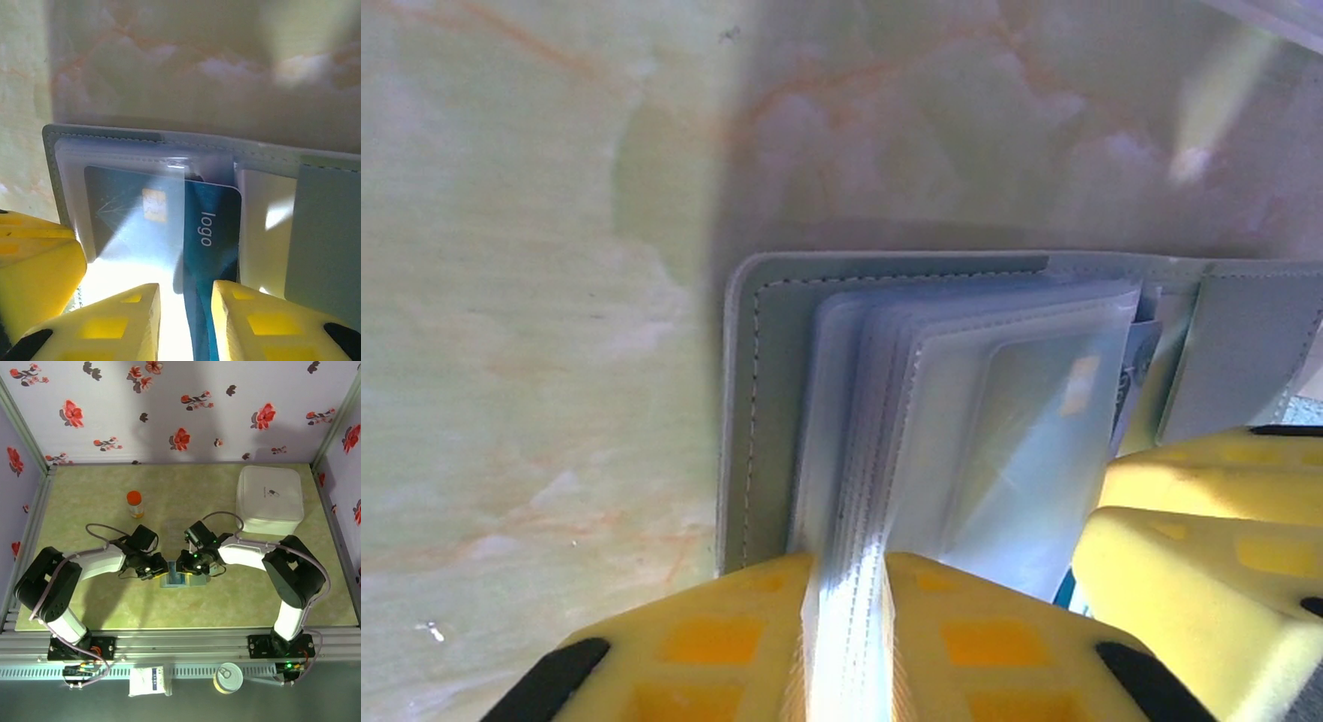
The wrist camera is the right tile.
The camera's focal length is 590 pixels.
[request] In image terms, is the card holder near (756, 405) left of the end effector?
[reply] yes
